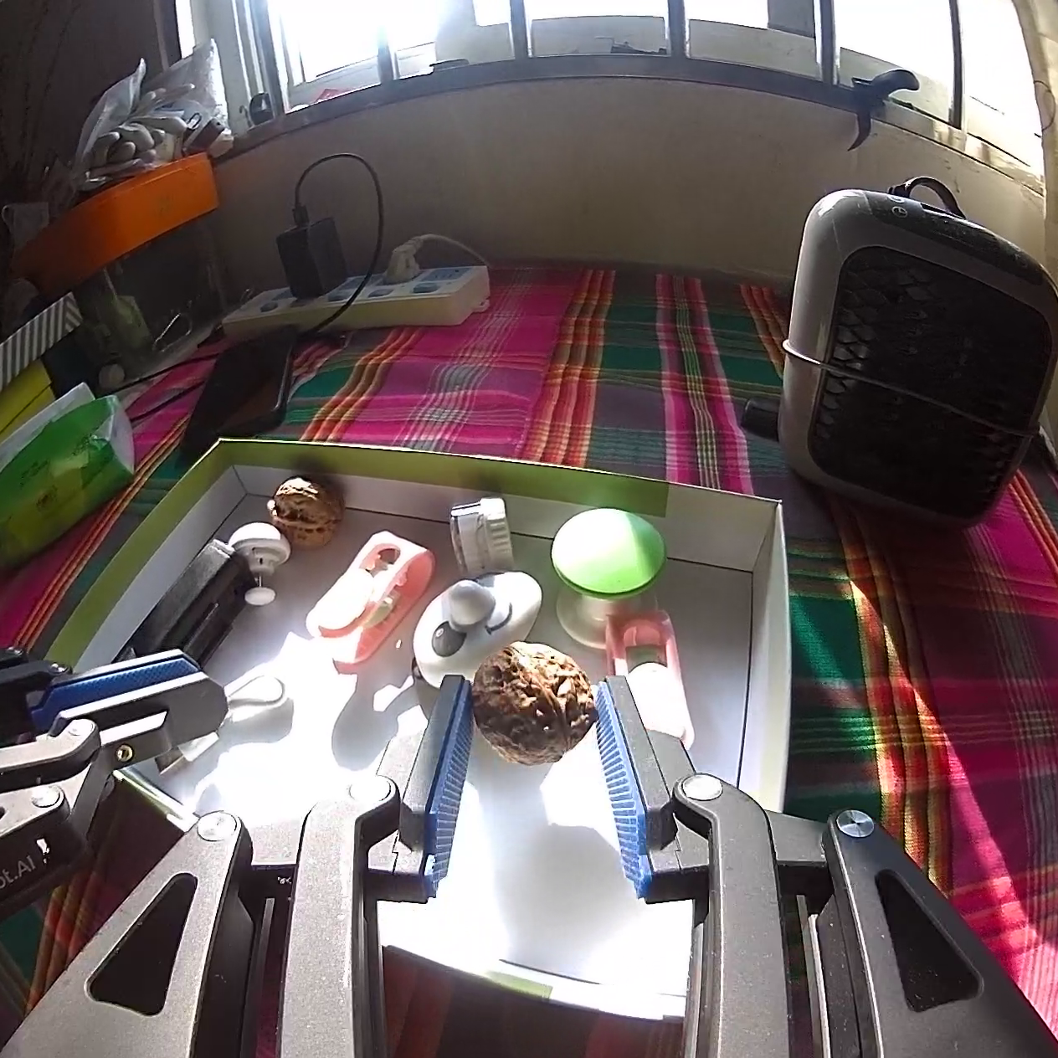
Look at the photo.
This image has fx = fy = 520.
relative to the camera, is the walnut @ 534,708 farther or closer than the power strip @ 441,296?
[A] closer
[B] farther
[A]

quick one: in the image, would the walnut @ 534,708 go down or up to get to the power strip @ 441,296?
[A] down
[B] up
[B]

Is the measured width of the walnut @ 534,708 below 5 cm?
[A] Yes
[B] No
[A]

